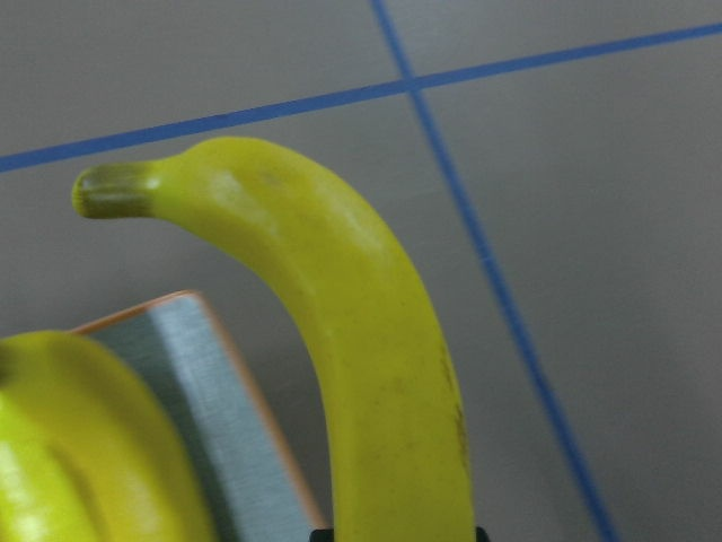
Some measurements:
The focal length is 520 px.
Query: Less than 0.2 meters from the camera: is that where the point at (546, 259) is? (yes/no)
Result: No
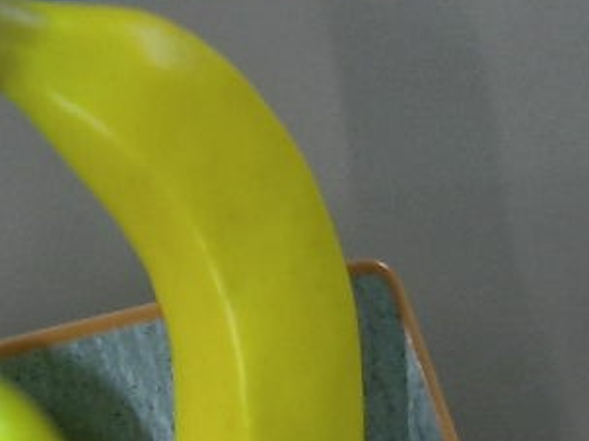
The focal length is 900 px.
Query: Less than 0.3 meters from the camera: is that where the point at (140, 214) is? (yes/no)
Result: Yes
